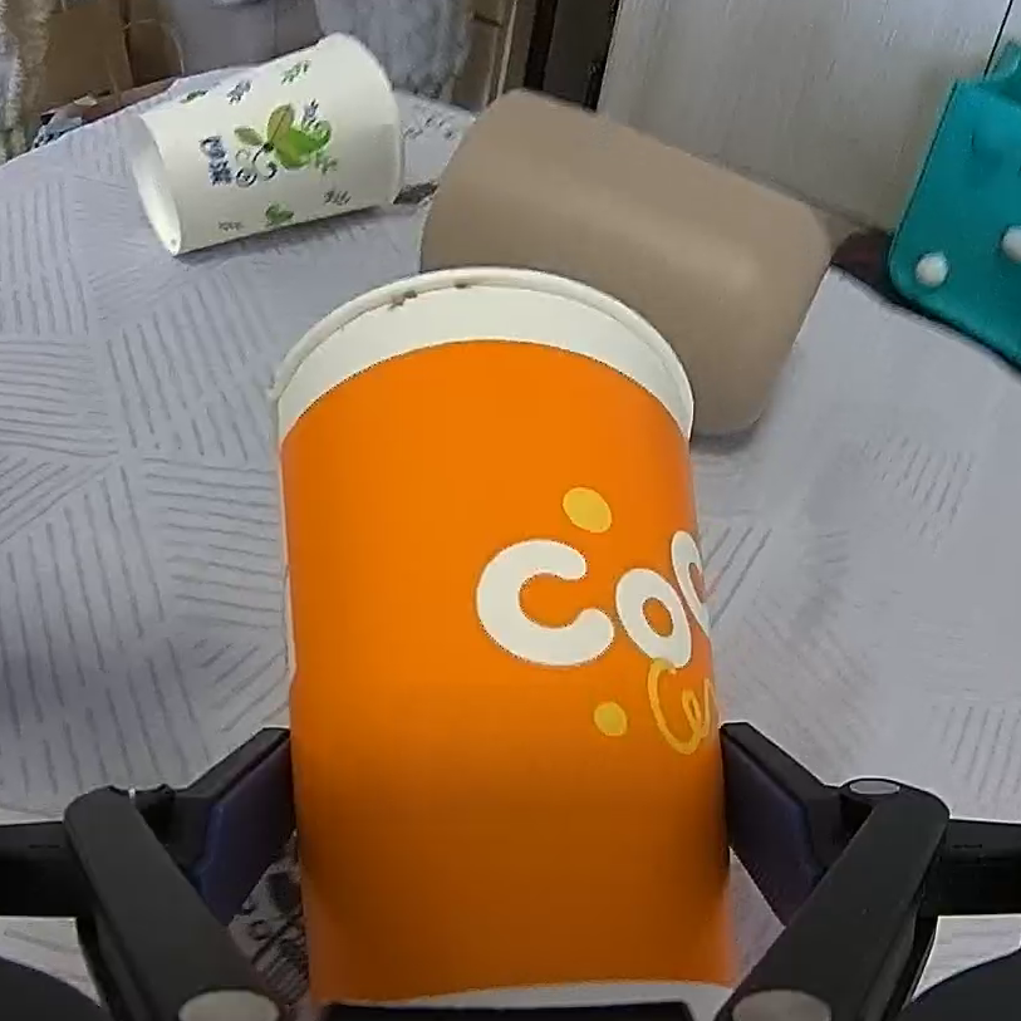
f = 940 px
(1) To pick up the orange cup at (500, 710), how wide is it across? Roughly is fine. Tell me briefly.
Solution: To grasp the orange cup at (500, 710), the gripper must open about 6 cm.
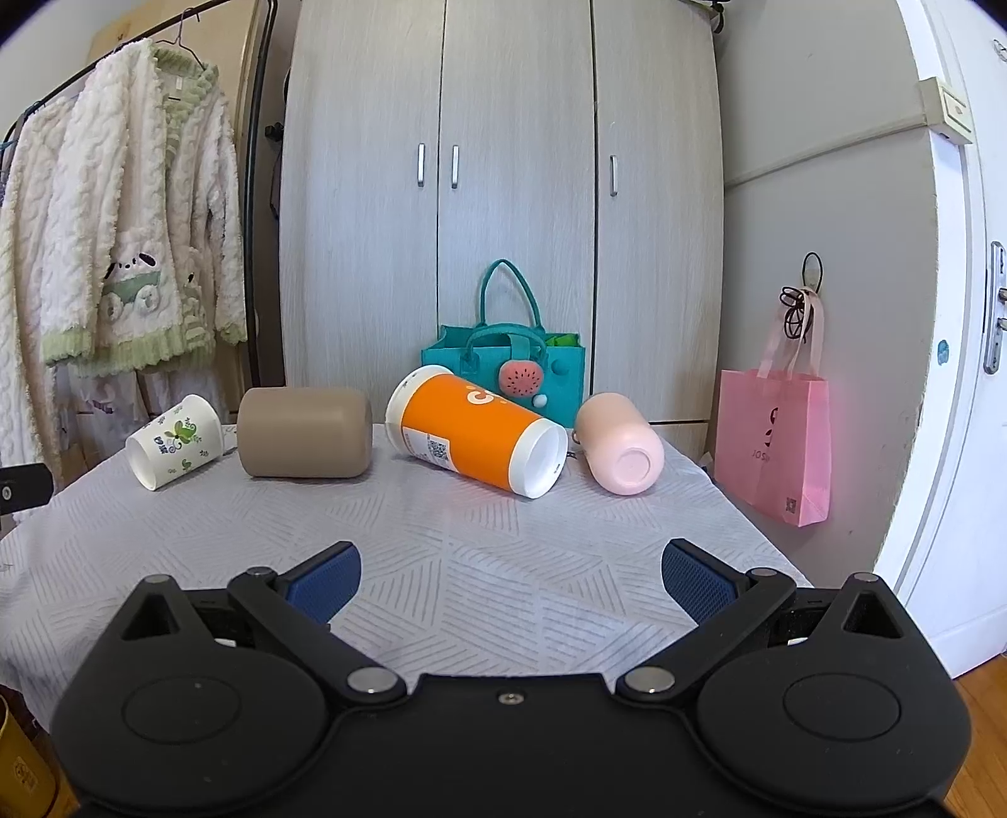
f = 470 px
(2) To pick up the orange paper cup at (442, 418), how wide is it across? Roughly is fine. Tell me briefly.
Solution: To grasp the orange paper cup at (442, 418), the gripper must open about 7 cm.
